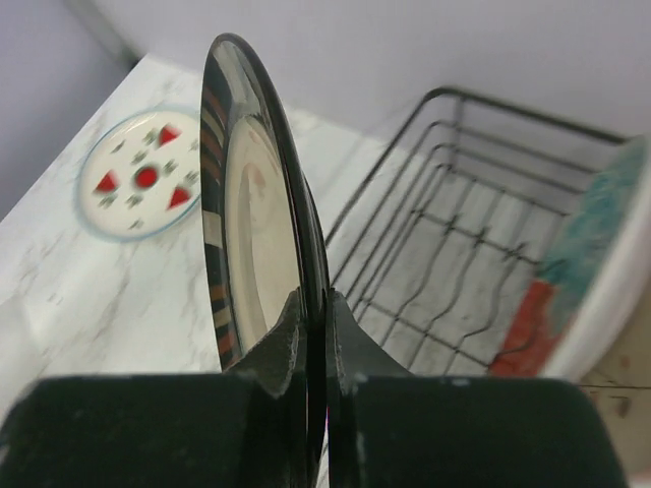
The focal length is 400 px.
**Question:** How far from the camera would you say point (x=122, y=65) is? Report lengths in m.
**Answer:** 0.669 m

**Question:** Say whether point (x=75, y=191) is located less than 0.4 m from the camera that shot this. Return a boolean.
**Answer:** False

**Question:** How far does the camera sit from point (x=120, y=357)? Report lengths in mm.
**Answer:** 451 mm

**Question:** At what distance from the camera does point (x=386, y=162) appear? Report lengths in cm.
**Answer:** 47.4 cm

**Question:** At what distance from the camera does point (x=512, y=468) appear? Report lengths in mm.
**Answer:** 30 mm

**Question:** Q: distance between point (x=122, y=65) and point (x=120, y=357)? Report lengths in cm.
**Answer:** 49.7 cm

